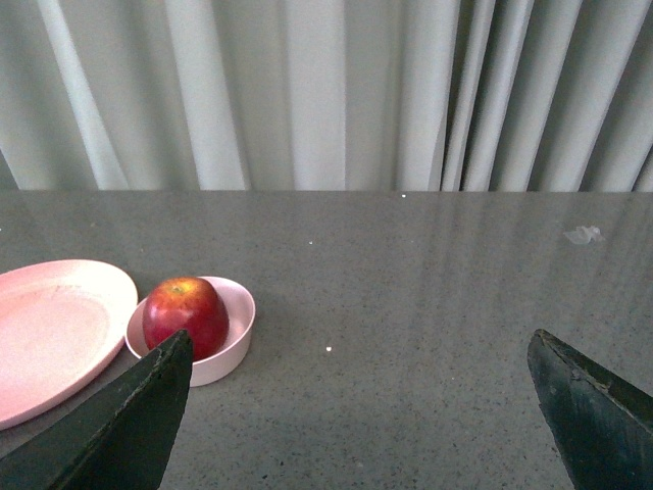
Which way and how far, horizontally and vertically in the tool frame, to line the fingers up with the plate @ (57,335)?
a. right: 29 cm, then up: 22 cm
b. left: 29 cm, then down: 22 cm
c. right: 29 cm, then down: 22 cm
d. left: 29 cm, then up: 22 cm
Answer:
b. left: 29 cm, then down: 22 cm
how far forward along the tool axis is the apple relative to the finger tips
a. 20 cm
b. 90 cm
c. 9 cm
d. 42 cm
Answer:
a. 20 cm
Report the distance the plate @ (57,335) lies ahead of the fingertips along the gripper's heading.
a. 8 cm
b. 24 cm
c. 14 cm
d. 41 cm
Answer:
b. 24 cm
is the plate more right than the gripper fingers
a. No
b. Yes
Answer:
a. No
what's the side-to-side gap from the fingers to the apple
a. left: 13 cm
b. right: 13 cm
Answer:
a. left: 13 cm
